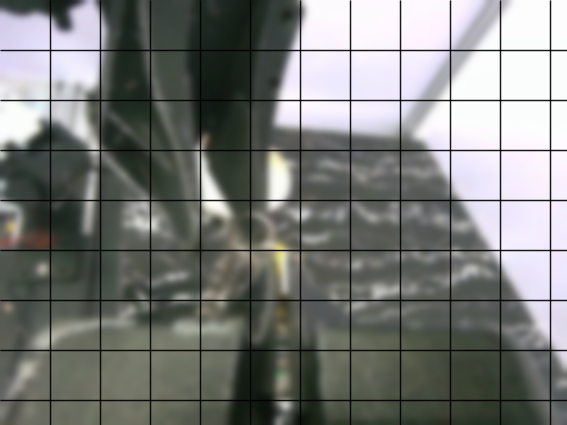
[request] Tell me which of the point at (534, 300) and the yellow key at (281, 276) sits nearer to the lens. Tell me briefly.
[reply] That would be the yellow key at (281, 276).
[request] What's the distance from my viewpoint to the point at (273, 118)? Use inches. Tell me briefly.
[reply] Roughly 7.2 inches.
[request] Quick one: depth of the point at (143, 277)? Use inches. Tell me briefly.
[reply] Estimated at 18.6 inches.
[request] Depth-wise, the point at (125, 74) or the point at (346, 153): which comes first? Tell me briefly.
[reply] Looks like the point at (125, 74).
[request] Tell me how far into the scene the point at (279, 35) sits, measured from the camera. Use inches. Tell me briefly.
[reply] Maybe 6.7 inches.
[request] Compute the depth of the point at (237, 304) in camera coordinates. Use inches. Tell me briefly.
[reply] Roughly 3.5 inches from the viewpoint.
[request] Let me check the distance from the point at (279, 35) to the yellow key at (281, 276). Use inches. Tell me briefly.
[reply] ~4.7 inches
